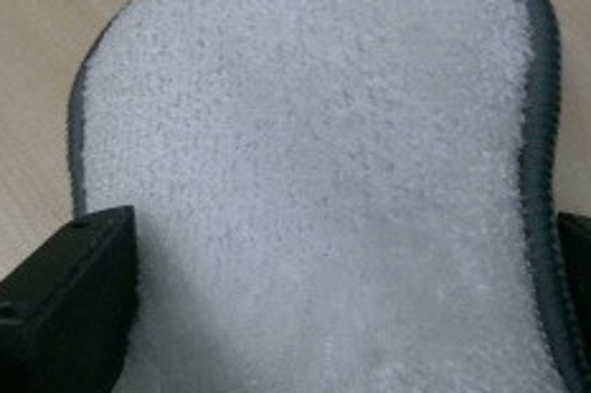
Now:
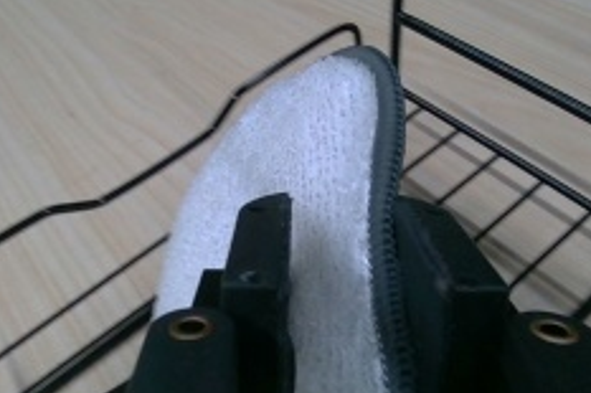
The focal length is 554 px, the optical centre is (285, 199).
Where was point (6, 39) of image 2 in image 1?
out of view
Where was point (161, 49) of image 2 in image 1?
out of view
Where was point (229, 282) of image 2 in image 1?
on the gripper
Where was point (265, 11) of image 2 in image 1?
out of view
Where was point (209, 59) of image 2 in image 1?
out of view
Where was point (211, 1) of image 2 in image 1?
out of view
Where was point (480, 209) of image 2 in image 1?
out of view
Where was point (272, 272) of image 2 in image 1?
on the gripper
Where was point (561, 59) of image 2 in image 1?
out of view
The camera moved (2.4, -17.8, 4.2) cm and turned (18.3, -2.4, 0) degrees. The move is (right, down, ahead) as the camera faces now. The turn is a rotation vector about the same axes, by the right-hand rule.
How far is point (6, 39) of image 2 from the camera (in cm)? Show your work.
Same point in image 1: out of view, so can't triangulate
Depth ≈ 34.3 cm
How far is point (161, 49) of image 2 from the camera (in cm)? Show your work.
Same point in image 1: out of view, so can't triangulate
Depth ≈ 31.6 cm
